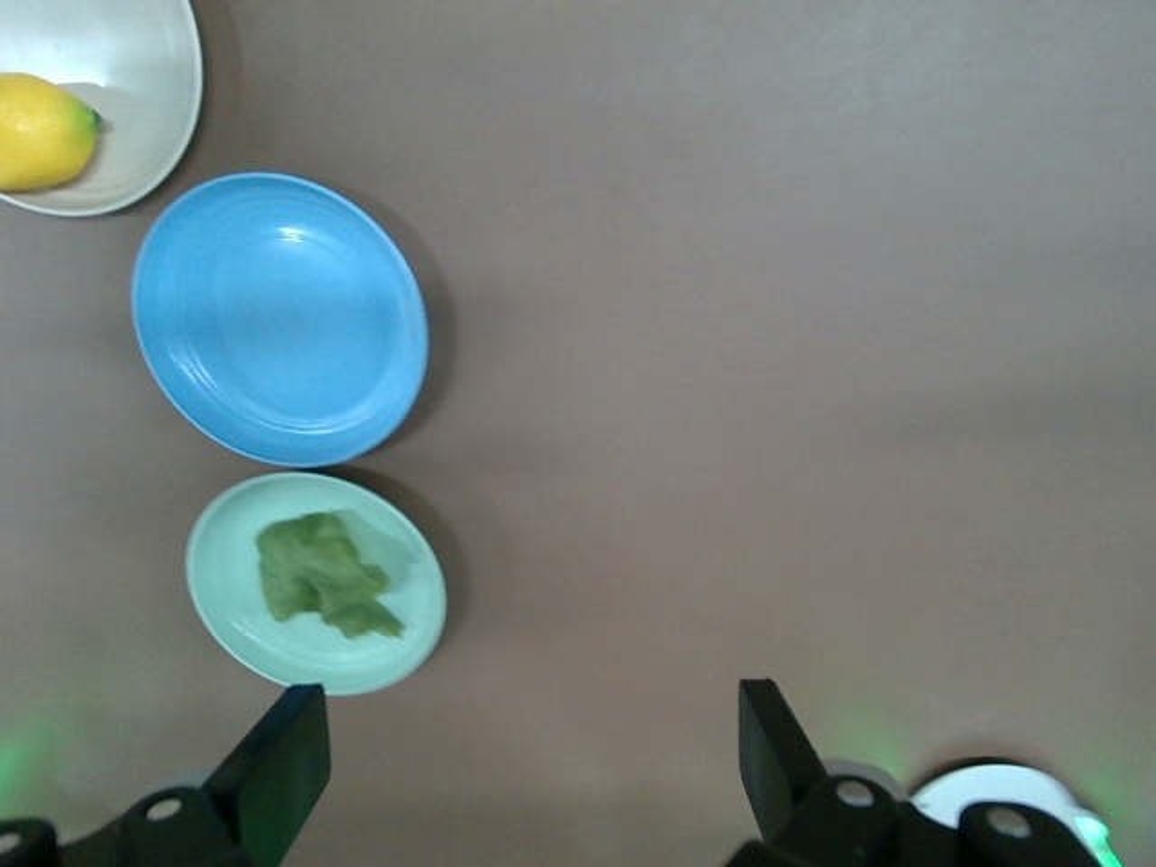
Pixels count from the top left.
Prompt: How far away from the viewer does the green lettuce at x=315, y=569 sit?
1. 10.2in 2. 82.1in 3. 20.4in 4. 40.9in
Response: 3.

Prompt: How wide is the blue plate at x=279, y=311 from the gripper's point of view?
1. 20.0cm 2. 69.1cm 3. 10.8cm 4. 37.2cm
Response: 1.

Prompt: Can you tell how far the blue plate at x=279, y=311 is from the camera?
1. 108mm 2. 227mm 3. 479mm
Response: 3.

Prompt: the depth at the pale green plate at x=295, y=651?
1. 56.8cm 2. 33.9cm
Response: 1.

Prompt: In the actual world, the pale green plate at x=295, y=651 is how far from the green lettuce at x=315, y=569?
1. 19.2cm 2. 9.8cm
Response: 2.

